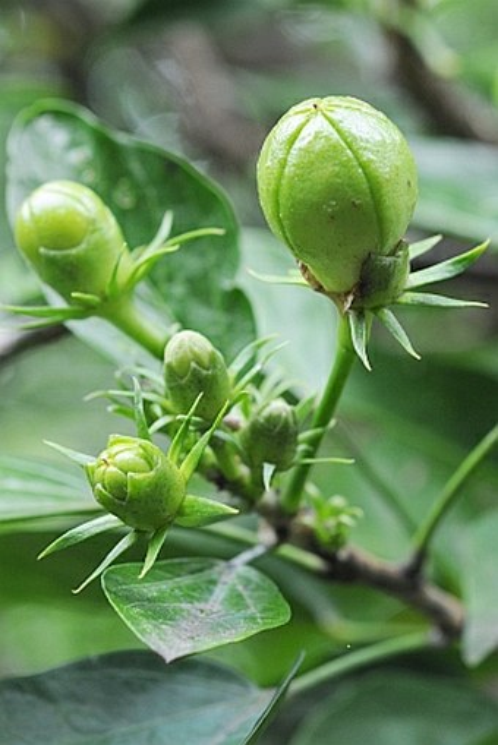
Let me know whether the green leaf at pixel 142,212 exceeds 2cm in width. yes
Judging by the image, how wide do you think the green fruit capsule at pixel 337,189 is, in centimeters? roughly 2.4cm
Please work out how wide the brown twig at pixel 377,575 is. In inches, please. roughly 0.2in
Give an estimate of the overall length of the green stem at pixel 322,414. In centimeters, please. roughly 2.8cm
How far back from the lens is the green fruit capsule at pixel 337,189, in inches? roughly 8.2in
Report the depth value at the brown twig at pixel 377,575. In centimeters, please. roughly 28.1cm
